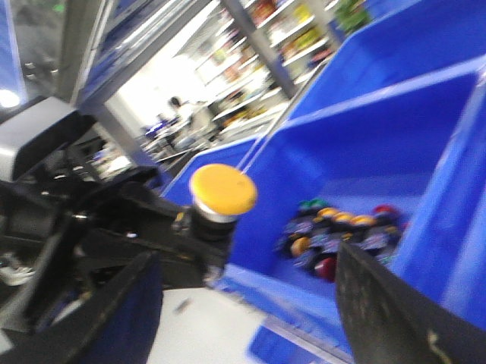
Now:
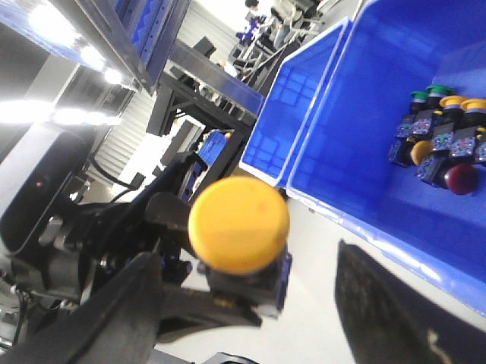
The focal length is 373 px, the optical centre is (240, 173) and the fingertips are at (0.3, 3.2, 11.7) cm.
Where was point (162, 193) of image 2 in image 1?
[136, 182]
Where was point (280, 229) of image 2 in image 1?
[251, 197]
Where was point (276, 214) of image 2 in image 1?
[250, 190]
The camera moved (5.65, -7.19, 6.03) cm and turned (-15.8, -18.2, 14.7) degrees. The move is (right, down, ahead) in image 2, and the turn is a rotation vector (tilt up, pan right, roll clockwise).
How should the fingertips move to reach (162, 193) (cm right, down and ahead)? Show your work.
Match in image 1: (136, 182)
Lens distortion: small
With the camera's turn undone = (136, 182) rotated by (15.8, 18.2, -14.7) degrees = (248, 90)
Disparity in y = 90 - 193 = -103 px
Pixels from centre = 90 - 173 = -83 px
Depth = (focal length × move down - pixels from centre × move ahead) / disparity = (373 × (-7.19) - (-83) × 6.03) / (-103) = (-2681.87 - (-500.49)) / (-103) = -2181.38 / (-103) = 21.2 cm
Right of the camera = (x - centre x) × depth / focal length = (162 - 240) × 21.2 / 373 = -4.4 cm
Down from the camera = (y - centre y) × depth / focal length = (193 - 173) × 21.2 / 373 = 1.1 cm
From the fingertips = (right, down, depth) - fingertips = (-4.4, 1.1, 21.2) - (0.3, 3.2, 11.7) = (-4.7, -2.1, 9.5) cm
Between the fingers? no
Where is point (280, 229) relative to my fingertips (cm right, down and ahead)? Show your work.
Match in image 1: (251, 197)
Lens distortion: small
With the camera's turn undone = (251, 197) rotated by (15.8, 18.2, -14.7) degrees = (368, 71)
Disparity in y = 71 - 229 = -158 px
Pixels from centre = 71 - 173 = -102 px
Depth = (focal length × move down - pixels from centre × move ahead) / disparity = (373 × (-7.19) - (-102) × 6.03) / (-158) = (-2681.87 - (-615.06)) / (-158) = -2066.81 / (-158) = 13.1 cm
Right of the camera = (x - centre x) × depth / focal length = (280 - 240) × 13.1 / 373 = 1.4 cm
Down from the camera = (y - centre y) × depth / focal length = (229 - 173) × 13.1 / 373 = 2.0 cm
From the fingertips = (right, down, depth) - fingertips = (1.4, 2.0, 13.1) - (0.3, 3.2, 11.7) = (1.1, -1.2, 1.4) cm
Between the fingers? no
